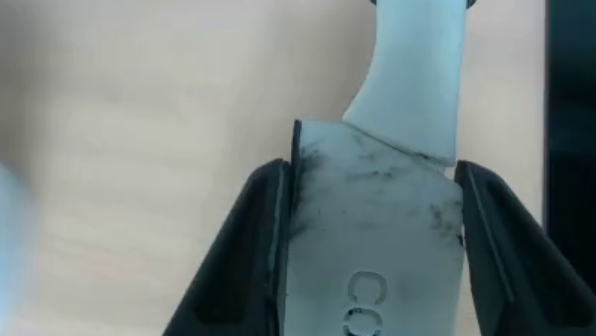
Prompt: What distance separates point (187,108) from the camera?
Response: It's about 0.362 m away.

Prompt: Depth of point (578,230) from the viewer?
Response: Its depth is about 0.285 m.

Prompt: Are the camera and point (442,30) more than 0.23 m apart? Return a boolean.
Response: False

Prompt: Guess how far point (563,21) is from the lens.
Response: It's 0.367 m away.

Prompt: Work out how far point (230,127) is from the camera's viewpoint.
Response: Around 0.351 m.

